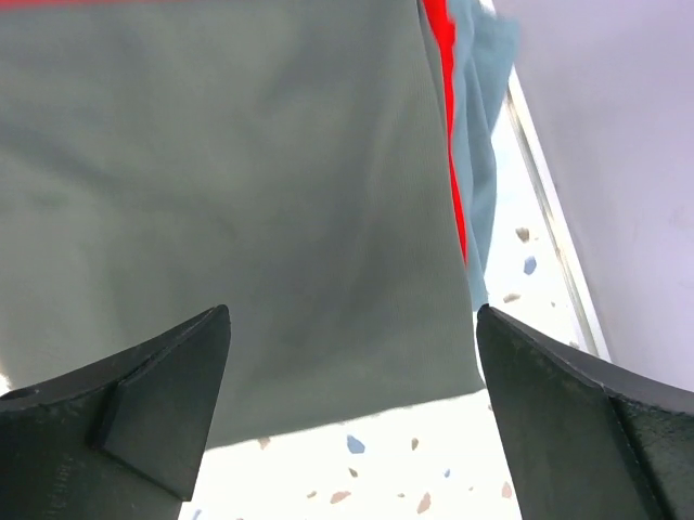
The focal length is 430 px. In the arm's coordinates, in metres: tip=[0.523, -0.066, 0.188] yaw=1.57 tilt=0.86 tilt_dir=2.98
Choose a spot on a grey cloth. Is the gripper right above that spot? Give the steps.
Grey cloth: pixel (240, 154)
Where the gripper would land: (329, 297)
Offset right in the image ~ -0.043 m
Offset up in the image ~ 0.070 m
Image right, in the arm's axes = (cos(yaw), sin(yaw)) = (cos(1.57), sin(1.57)) = (0.001, 1.000)
Image up, in the arm's axes = (-sin(yaw), cos(yaw)) = (-1.000, 0.001)
Move = offset right * image right + offset up * image up = -0.043 * (0.001, 1.000) + 0.070 * (-1.000, 0.001) = (-0.070, -0.043) m
Target = tip + move = (0.523, -0.066) + (-0.070, -0.043) = (0.453, -0.109) m
Distance to move = sqrt((-0.070)**2 + (-0.043)**2) = 0.082 m
Lined up (within 0.02 m)? 0.082 >= 0.02, so no
